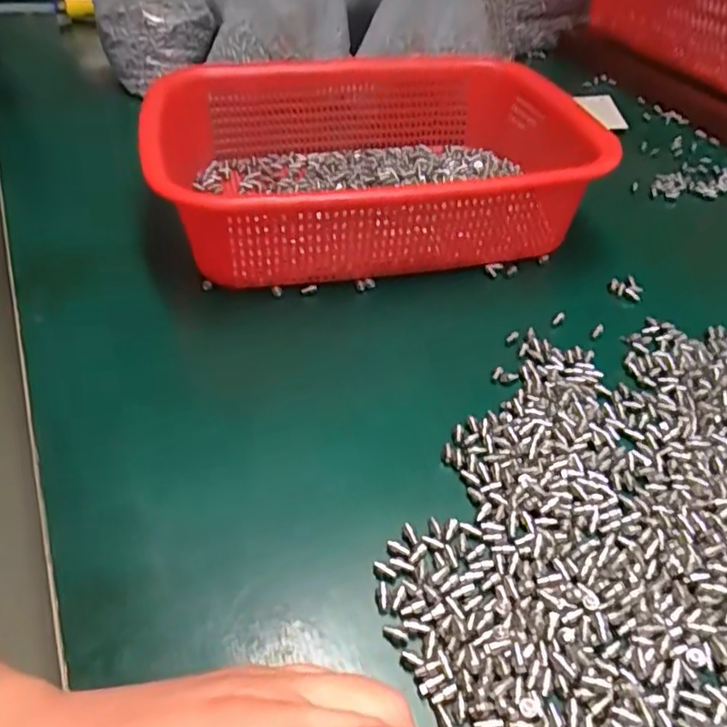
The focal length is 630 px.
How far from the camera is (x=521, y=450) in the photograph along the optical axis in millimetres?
294

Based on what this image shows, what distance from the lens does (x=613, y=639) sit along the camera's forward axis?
232 millimetres

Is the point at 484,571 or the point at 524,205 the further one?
the point at 524,205

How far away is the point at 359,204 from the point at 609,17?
1.599ft

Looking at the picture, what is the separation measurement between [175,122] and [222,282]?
0.146 metres

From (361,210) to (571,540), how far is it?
0.655 ft

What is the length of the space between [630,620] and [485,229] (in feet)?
0.763

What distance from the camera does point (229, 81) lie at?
47.0cm

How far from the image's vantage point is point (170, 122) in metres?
0.442

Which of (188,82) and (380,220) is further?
(188,82)

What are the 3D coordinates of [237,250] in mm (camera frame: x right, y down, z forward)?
(-71, -64, 356)

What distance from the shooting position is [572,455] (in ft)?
0.954

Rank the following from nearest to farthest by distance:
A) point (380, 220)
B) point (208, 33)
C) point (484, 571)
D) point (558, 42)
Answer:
point (484, 571) < point (380, 220) < point (208, 33) < point (558, 42)

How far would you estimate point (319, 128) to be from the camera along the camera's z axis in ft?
1.647

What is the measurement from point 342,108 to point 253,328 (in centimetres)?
21.4

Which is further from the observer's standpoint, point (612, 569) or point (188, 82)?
point (188, 82)

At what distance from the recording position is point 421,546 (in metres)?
0.257

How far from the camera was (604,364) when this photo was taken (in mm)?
344

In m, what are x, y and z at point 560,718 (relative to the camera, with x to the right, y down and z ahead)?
(0.067, 0.120, 0.212)

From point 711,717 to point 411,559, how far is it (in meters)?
0.114

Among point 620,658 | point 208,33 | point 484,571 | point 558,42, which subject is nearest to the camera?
point 620,658

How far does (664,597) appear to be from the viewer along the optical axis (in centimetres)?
24.4

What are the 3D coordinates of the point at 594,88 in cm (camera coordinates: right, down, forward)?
(23.9, -28.5, 65.3)
